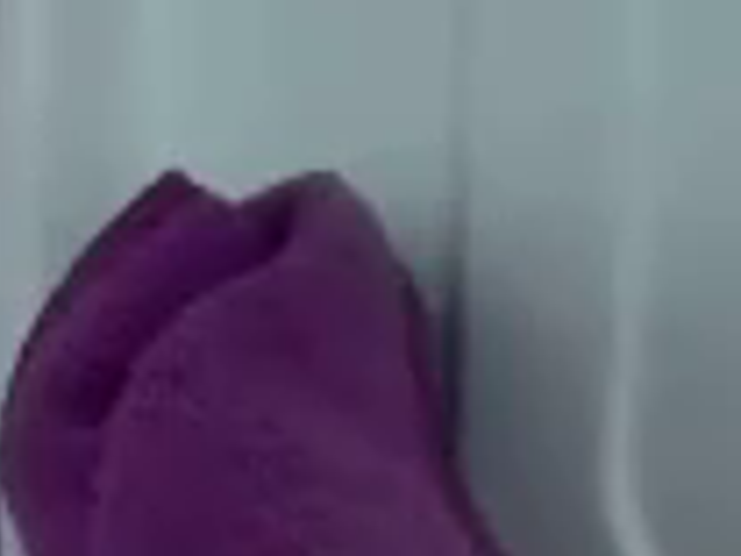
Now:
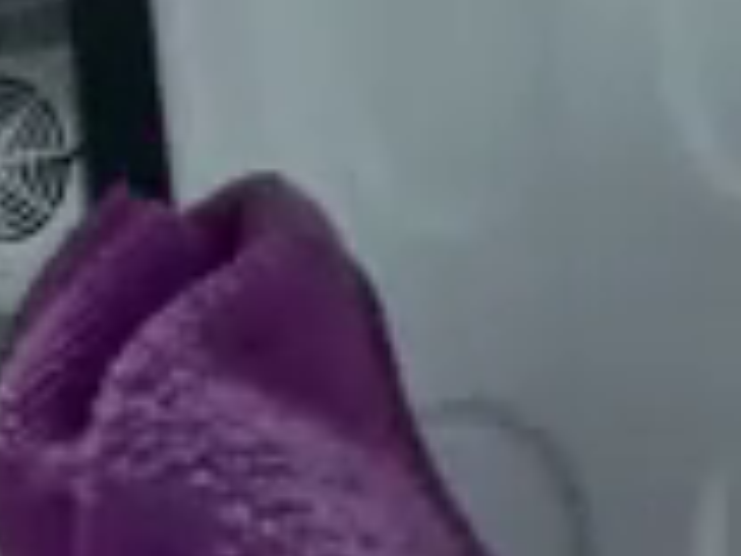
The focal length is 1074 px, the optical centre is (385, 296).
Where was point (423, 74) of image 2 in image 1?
hidden
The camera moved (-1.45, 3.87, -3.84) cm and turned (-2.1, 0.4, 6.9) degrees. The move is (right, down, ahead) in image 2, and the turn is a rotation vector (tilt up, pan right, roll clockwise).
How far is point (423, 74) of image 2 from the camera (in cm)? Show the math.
Same point in image 1: hidden, so can't triangulate
Estimated depth ≈ 16.3 cm
